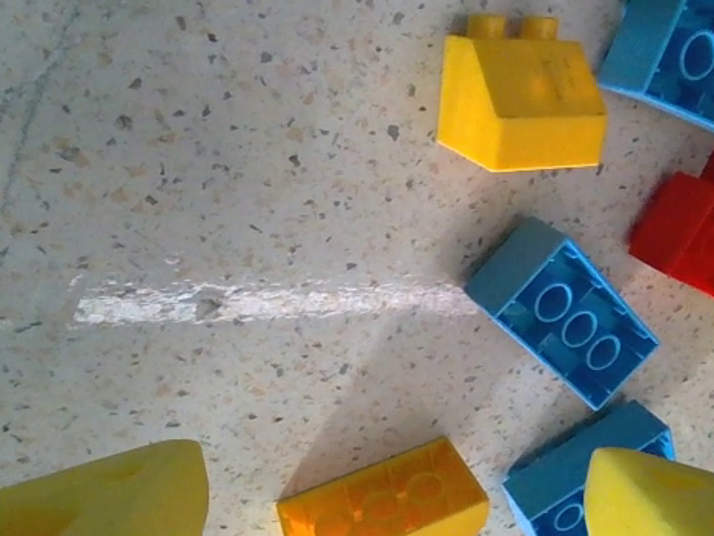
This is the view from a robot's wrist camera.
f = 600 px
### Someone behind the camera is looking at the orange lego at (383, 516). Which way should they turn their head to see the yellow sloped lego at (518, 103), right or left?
right

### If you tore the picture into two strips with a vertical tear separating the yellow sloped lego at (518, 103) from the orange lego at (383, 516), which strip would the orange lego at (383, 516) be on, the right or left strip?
left

